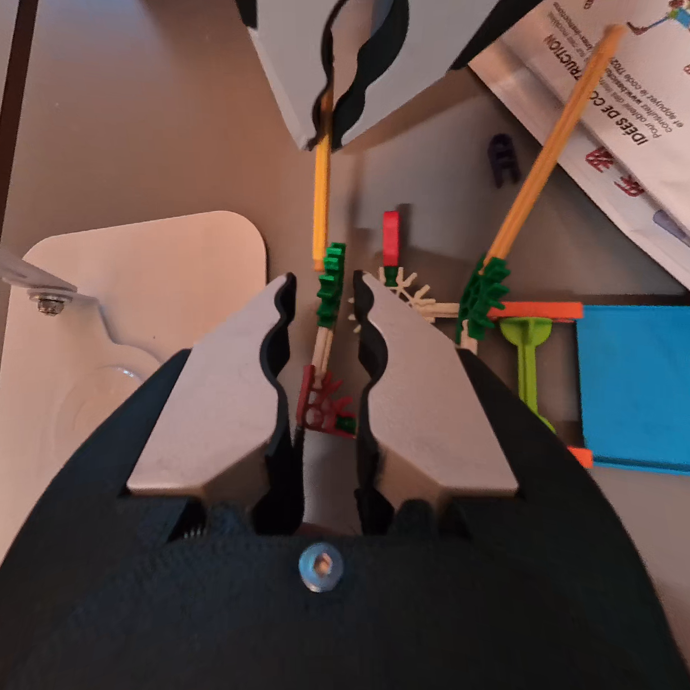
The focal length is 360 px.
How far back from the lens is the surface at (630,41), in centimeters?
It's roughly 13.9 cm from the lens.
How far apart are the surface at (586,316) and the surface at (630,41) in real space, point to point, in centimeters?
Roughly 10.9 cm.
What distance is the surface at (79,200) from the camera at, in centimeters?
About 21.0 cm from the camera.
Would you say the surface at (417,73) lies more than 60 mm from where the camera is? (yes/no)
Yes
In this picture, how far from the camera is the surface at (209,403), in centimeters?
Roughly 7.8 cm from the viewpoint.
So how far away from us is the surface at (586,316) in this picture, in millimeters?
That's 147 mm.
